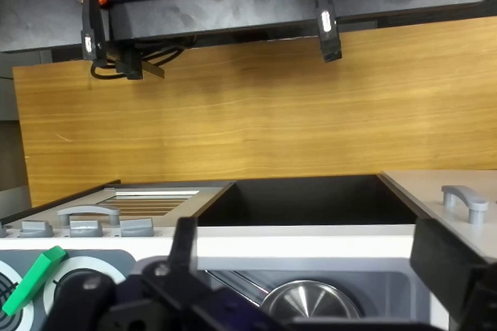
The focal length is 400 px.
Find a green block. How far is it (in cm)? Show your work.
Position in the image: (44, 267)
Opposite edges: (7, 313), (60, 247)
Apparent size = √((60 − 7)² + (313 − 247)²) = 85 px
Real size ≈ 9.7 cm
Depth = focal length × real size / apparent size = 400 × 9.7 / 85 = 45.6 cm
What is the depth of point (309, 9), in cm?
44.2
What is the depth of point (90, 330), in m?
0.090
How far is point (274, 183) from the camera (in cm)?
83.4
